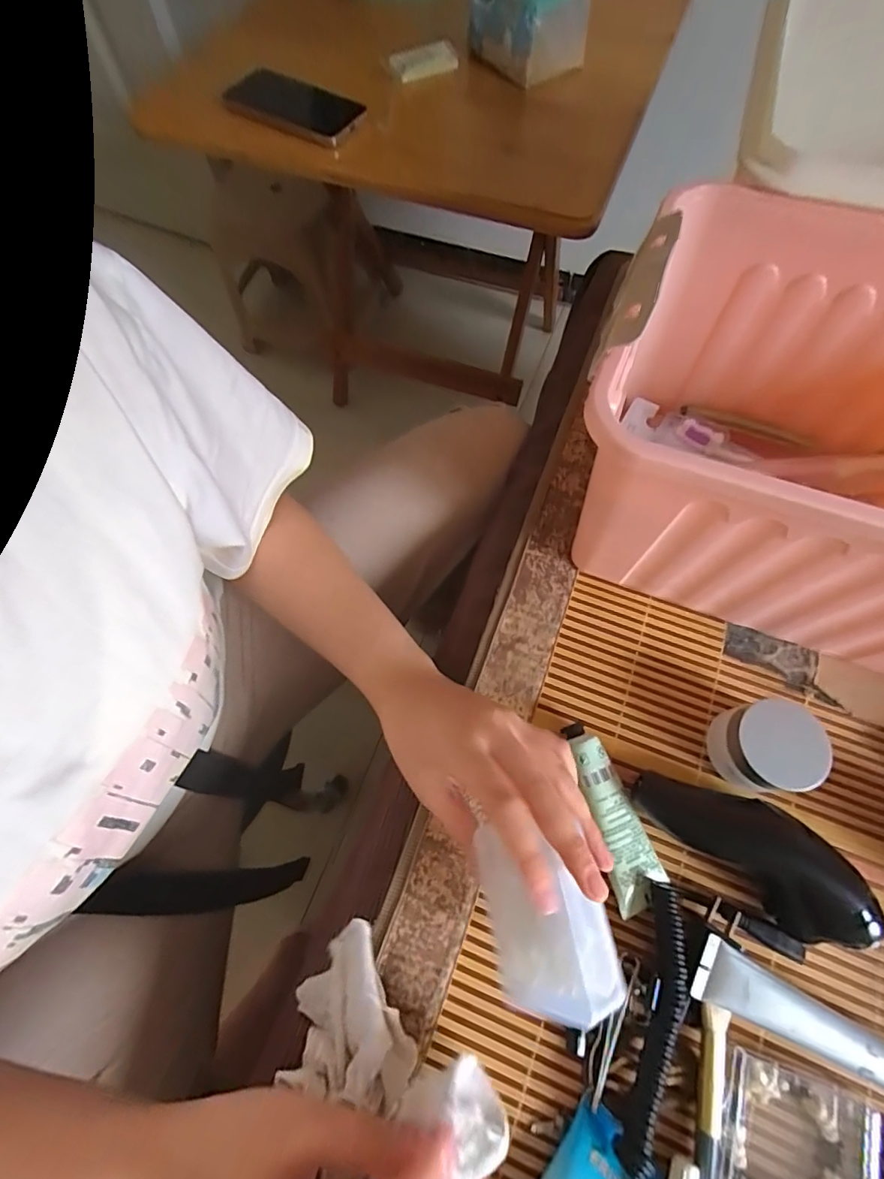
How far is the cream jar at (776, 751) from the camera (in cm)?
31.7
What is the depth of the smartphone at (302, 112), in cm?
56.4
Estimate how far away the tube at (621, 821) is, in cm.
31.4
